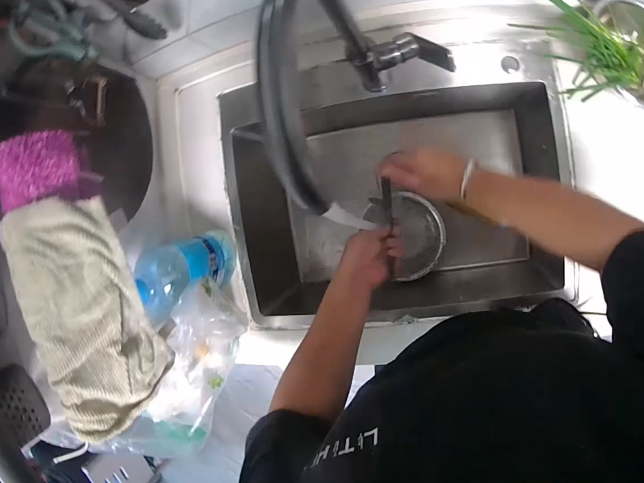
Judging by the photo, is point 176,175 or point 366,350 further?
point 176,175

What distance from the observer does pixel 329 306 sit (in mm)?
470

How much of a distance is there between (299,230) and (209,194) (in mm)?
253

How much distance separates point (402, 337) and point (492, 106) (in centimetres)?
50.6

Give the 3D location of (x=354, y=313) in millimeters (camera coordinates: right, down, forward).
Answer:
(42, 97, 465)

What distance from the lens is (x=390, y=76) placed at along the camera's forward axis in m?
0.507

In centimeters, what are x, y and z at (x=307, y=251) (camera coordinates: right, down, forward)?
(-3.4, 2.4, 81.7)

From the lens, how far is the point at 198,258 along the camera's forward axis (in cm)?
54.2

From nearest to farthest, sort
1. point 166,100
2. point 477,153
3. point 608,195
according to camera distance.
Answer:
point 608,195 < point 166,100 < point 477,153

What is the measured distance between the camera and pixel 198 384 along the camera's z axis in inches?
20.95

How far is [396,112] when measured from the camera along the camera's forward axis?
0.711 metres

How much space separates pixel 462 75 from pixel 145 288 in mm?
584

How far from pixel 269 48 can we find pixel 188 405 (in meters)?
0.557

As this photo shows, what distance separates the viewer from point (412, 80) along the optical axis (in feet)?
1.654

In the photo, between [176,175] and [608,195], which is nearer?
[608,195]

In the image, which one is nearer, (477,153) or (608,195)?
(608,195)

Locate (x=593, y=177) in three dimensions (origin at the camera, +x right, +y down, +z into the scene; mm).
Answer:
(424, -102, 422)

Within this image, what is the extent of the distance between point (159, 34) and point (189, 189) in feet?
1.072

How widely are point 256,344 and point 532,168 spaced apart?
69.2cm

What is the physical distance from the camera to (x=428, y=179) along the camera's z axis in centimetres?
45.1

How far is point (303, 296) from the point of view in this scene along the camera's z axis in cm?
81.3

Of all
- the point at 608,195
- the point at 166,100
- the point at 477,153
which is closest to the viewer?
the point at 608,195

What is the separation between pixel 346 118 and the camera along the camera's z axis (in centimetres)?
71.1
